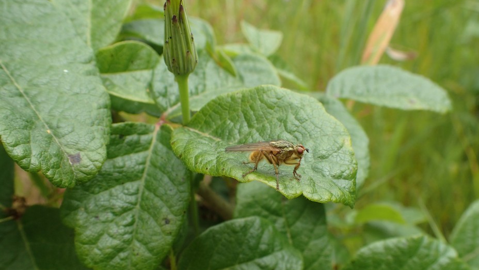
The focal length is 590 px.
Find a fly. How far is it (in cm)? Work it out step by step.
Location: (273, 154)
Edges: (225, 149), (301, 158)
Span in pixels = √((301 − 225)² + (158 − 149)²) = 77 px
True span ≈ 1.1 cm
Depth = focal length × true span / span in pixels = 590 × 1.1 / 77 = 8.4 cm
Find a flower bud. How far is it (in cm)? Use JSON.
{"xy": [178, 33], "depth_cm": 7.6}
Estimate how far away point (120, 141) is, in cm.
8.1
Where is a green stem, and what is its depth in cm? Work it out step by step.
Location: (185, 122)
Edges: (182, 76), (196, 235)
Span in pixels = √((196 − 182)² + (235 − 76)²) = 160 px
True span ≈ 2.3 cm
Depth = focal length × true span / span in pixels = 590 × 2.3 / 160 = 8.5 cm
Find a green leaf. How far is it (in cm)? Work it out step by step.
Location: (268, 126)
Edges: (176, 128), (355, 162)
Span in pixels = √((355 − 176)² + (162 − 128)²) = 182 px
True span ≈ 2.4 cm
Depth = focal length × true span / span in pixels = 590 × 2.4 / 182 = 7.8 cm
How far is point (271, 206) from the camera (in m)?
0.096
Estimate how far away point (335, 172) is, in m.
0.075
